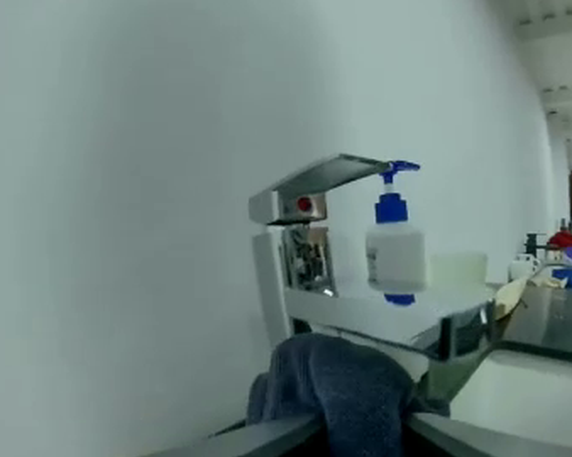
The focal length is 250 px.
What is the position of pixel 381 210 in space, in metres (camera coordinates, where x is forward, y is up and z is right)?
(0.219, 0.018, 0.084)

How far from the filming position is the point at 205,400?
0.20 meters

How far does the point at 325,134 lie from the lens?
299mm

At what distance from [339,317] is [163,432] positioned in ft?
0.64

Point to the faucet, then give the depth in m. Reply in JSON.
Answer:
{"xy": [315, 217], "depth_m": 0.164}

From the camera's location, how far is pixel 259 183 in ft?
0.83

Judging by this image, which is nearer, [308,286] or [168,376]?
[308,286]

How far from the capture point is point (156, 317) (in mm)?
192

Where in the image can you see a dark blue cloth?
[363, 434]

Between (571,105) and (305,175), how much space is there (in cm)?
466.1

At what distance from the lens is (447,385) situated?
16.7cm

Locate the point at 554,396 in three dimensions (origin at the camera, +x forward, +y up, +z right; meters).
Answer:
(0.110, -0.141, 0.231)

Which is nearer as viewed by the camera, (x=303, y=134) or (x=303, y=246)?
(x=303, y=246)

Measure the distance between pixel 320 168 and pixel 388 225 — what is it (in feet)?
0.38

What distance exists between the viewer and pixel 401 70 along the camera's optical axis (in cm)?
40.0

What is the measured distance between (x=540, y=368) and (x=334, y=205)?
305 mm

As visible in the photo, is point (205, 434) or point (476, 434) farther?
point (205, 434)

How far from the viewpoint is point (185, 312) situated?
204 mm

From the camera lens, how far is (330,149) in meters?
0.30
